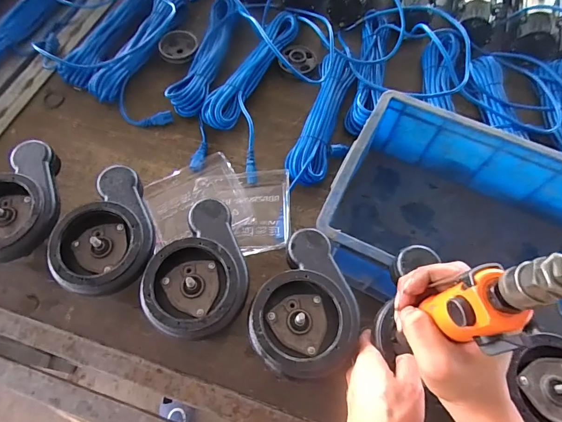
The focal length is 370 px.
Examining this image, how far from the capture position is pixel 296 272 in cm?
43.1

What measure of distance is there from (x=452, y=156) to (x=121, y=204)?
556mm

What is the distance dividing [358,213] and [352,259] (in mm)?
157

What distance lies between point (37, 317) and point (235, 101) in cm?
53.0

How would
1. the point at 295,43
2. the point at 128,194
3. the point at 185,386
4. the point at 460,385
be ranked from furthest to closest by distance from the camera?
the point at 295,43, the point at 185,386, the point at 128,194, the point at 460,385

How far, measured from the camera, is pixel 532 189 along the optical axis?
0.658m

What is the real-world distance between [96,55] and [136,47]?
3.54 inches

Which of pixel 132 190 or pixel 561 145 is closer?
pixel 132 190

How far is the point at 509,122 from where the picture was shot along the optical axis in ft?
2.496

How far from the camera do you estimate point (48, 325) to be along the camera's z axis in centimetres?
54.9

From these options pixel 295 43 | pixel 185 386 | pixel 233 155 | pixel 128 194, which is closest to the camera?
pixel 128 194

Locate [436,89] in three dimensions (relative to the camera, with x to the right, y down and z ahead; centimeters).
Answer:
(32.8, -25.8, 80.6)

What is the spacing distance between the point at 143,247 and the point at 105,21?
2.384 ft

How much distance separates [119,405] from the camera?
512 mm

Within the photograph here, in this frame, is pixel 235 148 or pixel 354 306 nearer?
pixel 354 306

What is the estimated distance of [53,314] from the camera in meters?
0.569

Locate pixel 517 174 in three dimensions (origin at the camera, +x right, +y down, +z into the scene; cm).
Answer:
(39.4, -6.1, 64.2)

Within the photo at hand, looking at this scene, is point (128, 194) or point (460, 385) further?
point (128, 194)

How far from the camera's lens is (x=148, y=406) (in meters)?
1.159

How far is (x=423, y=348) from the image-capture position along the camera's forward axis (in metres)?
0.272

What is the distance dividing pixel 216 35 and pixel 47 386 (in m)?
0.779

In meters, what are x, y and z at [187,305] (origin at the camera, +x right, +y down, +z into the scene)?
(-0.111, 0.111, 0.427)

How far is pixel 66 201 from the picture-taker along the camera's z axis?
680 millimetres
